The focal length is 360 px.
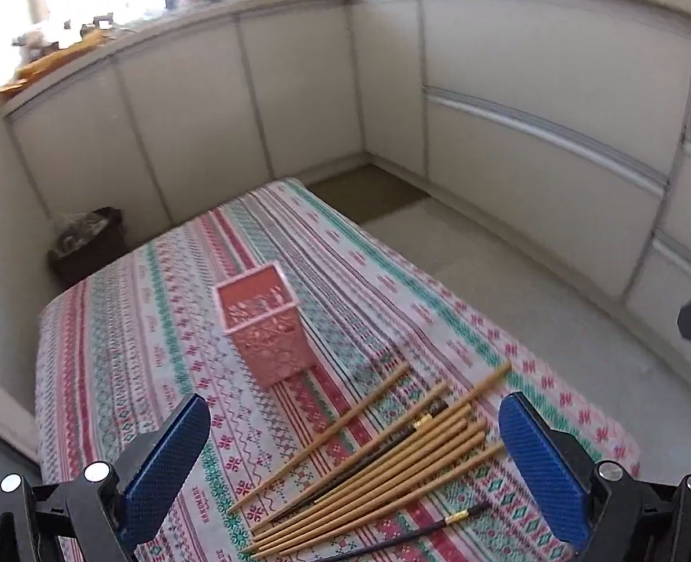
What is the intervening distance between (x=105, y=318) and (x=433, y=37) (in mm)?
1007

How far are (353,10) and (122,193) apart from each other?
3.283 ft

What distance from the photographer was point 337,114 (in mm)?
1251

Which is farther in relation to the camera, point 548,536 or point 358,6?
point 358,6

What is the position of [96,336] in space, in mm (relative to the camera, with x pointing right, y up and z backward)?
(-406, -84, -472)

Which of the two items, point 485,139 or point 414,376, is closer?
point 414,376

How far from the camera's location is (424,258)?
1016 millimetres

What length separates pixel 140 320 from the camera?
1.608 feet

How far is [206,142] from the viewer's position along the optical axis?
1.058m

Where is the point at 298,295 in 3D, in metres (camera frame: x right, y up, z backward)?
(-0.067, -0.020, -0.503)

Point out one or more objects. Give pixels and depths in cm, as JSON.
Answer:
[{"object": "wooden chopsticks", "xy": [394, 480], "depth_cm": 29.3}, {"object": "white cloth", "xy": [172, 383], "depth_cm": 40.5}, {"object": "perforated square plastic holder", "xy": [267, 334], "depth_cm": 32.7}]

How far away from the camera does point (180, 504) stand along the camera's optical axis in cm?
28.8

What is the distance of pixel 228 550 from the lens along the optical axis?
25.2 centimetres

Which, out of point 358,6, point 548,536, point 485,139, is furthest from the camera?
point 358,6

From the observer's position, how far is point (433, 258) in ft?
3.333

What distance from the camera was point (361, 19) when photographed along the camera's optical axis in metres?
0.988

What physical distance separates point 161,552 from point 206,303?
35.2 centimetres

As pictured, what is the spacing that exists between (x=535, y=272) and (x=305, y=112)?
0.935 m
